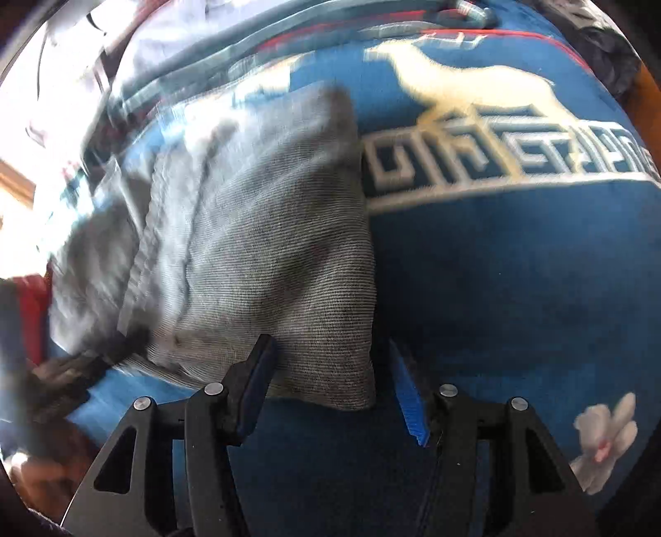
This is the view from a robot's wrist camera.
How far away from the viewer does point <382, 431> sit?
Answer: Around 10.8 centimeters
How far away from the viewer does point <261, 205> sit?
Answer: Around 12.5 centimeters
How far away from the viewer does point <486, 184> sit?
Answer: Around 13.1 centimeters
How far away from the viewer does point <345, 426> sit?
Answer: Around 11.5 centimeters
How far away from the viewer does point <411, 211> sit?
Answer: Around 14.2 centimeters
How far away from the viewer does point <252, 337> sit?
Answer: Around 12.2 centimeters
